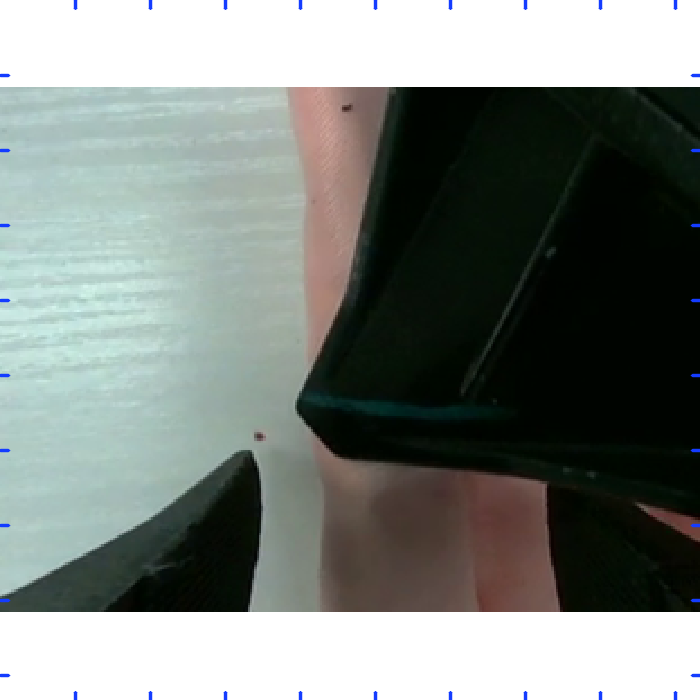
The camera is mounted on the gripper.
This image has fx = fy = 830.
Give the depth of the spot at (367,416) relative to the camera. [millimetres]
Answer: Approximately 127 mm.
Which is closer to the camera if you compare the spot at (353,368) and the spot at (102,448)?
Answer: The closer one is the spot at (353,368).
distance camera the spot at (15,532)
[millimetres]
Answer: Its depth is about 164 mm.
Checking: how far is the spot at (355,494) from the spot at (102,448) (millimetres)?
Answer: Around 49 mm, point to point.
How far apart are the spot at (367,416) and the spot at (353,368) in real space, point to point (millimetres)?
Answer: The distance is about 8 mm.
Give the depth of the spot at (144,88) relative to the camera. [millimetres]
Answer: Around 144 mm.
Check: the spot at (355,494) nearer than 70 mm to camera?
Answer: no
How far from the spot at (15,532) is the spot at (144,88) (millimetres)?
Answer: About 88 mm, straight-line.
